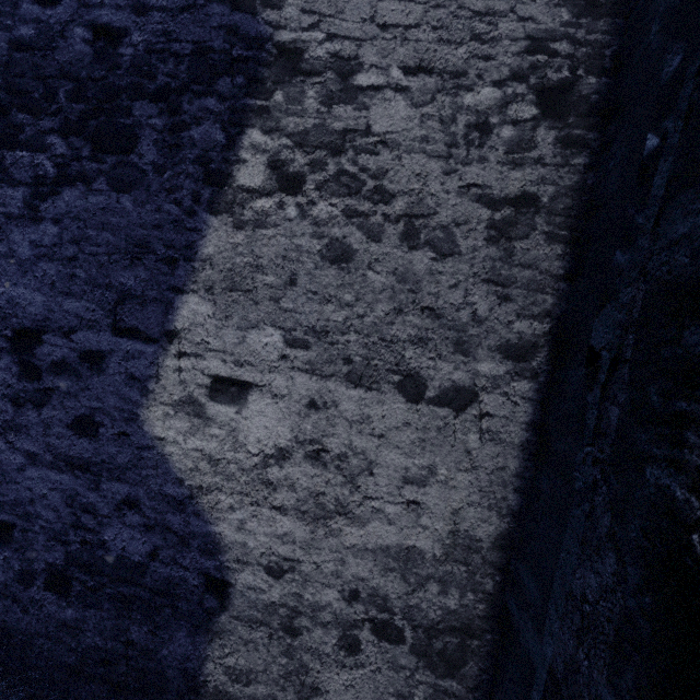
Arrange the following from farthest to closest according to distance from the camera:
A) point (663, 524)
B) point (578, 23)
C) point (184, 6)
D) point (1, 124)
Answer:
point (1, 124) → point (184, 6) → point (578, 23) → point (663, 524)

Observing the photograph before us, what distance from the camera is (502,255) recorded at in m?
1.91

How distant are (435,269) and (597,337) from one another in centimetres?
83

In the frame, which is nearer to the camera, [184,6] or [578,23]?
[578,23]

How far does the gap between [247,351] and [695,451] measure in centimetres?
192

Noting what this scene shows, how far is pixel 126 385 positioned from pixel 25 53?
2243 mm

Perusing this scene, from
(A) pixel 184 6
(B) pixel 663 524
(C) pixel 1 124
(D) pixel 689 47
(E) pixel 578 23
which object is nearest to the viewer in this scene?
(B) pixel 663 524

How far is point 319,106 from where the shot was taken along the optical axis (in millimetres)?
2027

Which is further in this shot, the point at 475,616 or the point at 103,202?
the point at 103,202

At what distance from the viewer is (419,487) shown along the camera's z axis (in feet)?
6.39

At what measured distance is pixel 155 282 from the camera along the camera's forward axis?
7.00 ft

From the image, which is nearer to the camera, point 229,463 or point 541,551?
point 541,551

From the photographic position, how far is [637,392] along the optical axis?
1229 mm

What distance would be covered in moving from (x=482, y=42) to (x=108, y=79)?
2248mm

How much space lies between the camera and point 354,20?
201 centimetres

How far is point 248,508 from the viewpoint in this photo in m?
2.06

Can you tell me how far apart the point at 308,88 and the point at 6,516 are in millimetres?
3255

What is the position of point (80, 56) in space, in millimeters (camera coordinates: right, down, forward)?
(-1697, -1849, 2203)

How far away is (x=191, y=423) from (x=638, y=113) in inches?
108

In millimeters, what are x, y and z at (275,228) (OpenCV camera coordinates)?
(-439, -715, 2053)

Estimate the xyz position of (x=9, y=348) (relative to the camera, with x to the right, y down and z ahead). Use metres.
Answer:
(-2.19, -0.01, 2.25)

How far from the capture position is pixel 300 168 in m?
2.04

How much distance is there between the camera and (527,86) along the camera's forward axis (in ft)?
6.23
